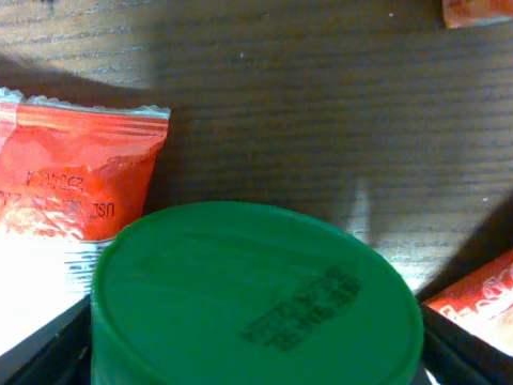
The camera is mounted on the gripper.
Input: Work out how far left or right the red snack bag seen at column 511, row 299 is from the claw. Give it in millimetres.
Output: right 74 mm
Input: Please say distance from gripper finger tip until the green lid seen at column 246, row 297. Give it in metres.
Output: 0.027 m
